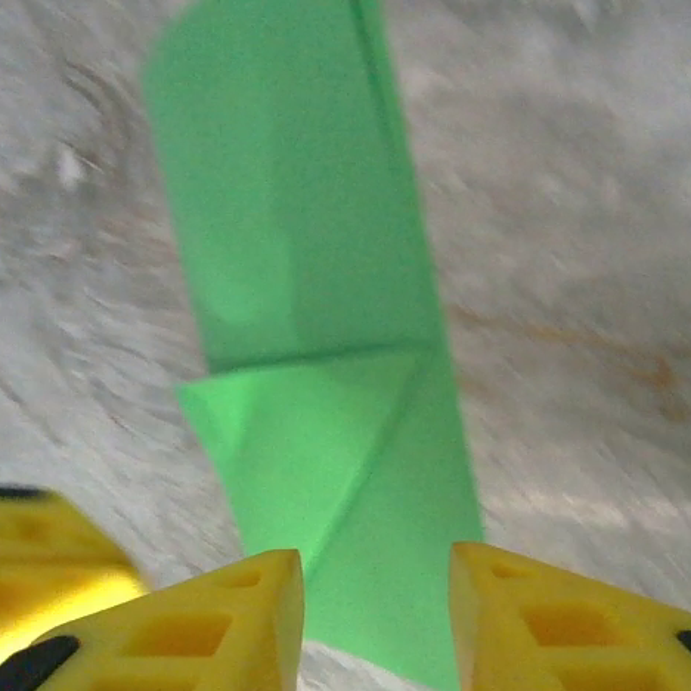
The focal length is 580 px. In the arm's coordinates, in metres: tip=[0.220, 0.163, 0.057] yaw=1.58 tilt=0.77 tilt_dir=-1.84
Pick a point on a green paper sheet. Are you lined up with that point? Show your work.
Green paper sheet: at (324, 417)
Going straight down, the gripper lands at: (518, 475)
Gap right in the picture ≈ -0.061 m
Gap up in the picture ≈ -0.001 m
Picture right, in the arm's axes = (cos(yaw), sin(yaw)) = (cos(1.58), sin(1.58)) = (-0.009, 1.000)
Picture up, in the arm's axes = (-sin(yaw), cos(yaw)) = (-1.000, -0.009)
Move = gap right × picture right + gap up × picture up = -0.061 × (-0.009, 1.000) + (-0.001) × (-1.000, -0.009) = (0.002, -0.061) m
New position = tip + move = (0.220, 0.163) + (0.002, -0.061) = (0.222, 0.102) m
Distance to move = √(0.002² + (-0.061)²) = 0.061 m
Lined up (within 0.02 m)? 0.061 ≥ 0.02, so no
